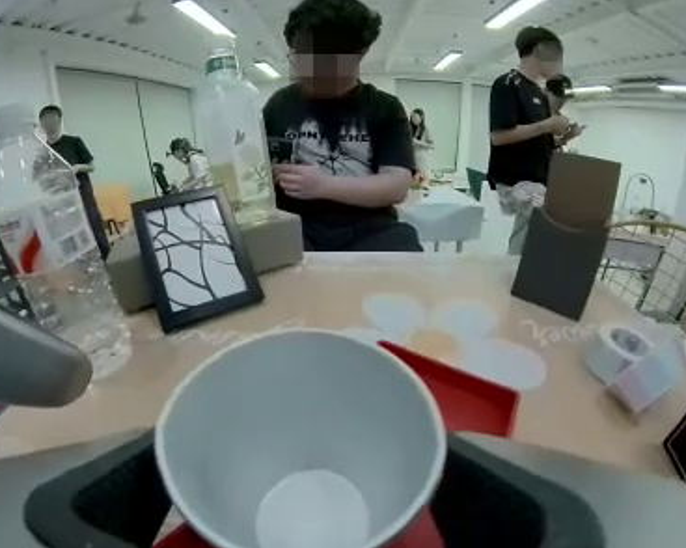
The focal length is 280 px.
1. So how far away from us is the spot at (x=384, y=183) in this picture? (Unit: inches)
29.6 inches
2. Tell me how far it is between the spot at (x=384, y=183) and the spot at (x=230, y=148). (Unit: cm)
52.3 centimetres
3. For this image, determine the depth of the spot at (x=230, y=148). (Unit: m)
0.300 metres
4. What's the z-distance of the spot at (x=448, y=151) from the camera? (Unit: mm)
5147 millimetres
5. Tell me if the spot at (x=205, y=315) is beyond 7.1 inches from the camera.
Yes
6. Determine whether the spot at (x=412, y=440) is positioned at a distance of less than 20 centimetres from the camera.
Yes
